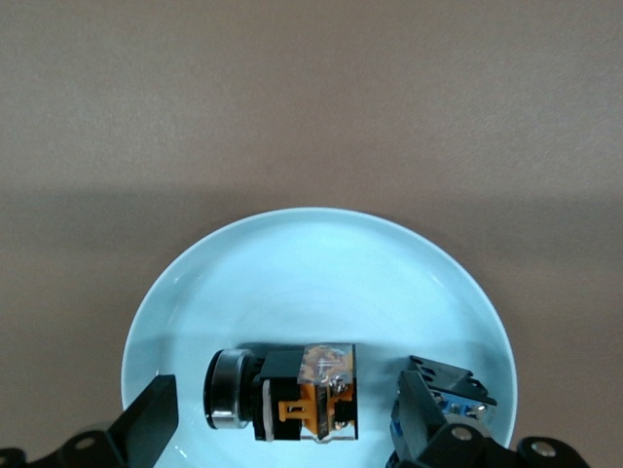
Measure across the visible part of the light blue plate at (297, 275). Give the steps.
Real span ≈ 17.2 cm
Edges: (128, 337), (506, 337)
Span in the image = 506 - 128 = 378 px
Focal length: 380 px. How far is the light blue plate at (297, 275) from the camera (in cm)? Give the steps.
Distance from the camera = focal length · real span / span in the image = 380 · 17.2 / 378 = 17.3 cm
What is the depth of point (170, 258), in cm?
18.7
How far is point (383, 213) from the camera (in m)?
0.18
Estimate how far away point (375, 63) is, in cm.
16.6
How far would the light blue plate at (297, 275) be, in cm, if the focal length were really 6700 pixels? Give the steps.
Distance from the camera = focal length · real span / span in the image = 6700 · 17.2 / 378 = 304.9 cm
